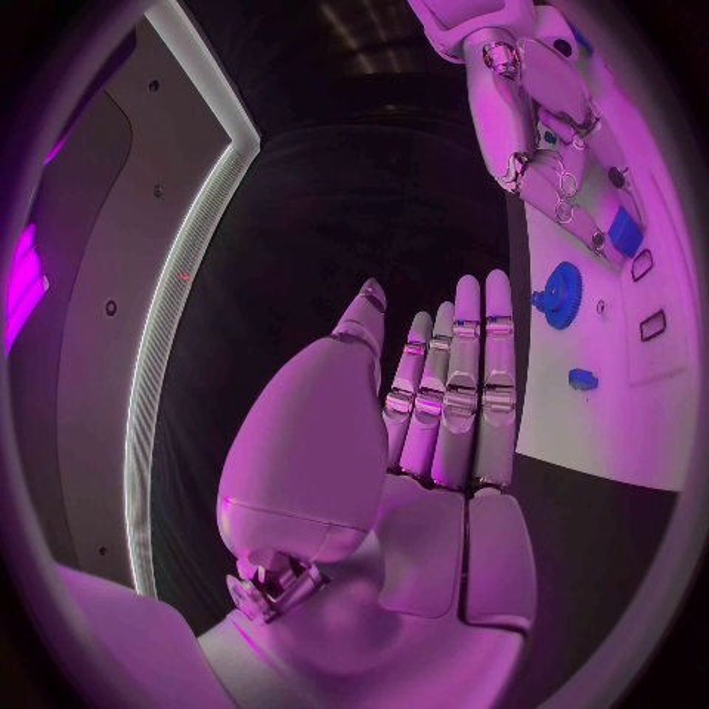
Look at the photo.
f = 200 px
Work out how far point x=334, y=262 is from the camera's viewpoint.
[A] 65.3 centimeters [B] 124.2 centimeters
A

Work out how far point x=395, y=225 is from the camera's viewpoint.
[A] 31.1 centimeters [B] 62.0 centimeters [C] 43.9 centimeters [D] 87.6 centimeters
B

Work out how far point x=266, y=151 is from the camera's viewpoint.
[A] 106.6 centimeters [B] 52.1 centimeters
A

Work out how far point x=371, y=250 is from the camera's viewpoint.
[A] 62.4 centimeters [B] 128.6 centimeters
A

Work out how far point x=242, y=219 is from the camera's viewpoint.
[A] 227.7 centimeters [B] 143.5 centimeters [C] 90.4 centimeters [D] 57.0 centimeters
C

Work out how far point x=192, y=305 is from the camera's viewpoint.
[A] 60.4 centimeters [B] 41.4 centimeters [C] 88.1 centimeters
C

